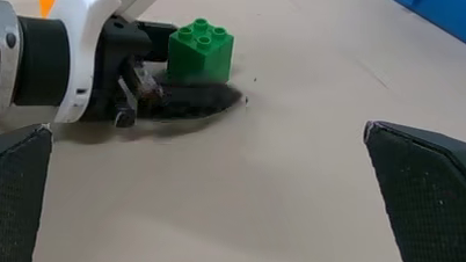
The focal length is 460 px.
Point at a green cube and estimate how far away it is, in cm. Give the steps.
Pixel: (201, 48)
Edge pixels: (170, 47), (232, 53)
Size in the image = √((232 - 170)² + (53 - 47)²) = 62 px
Real size ≈ 4.1 cm
Depth = focal length × real size / size in the image = 460 × 4.1 / 62 = 30.4 cm
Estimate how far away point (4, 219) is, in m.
0.073
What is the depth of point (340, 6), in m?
0.412
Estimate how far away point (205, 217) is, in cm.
22.6
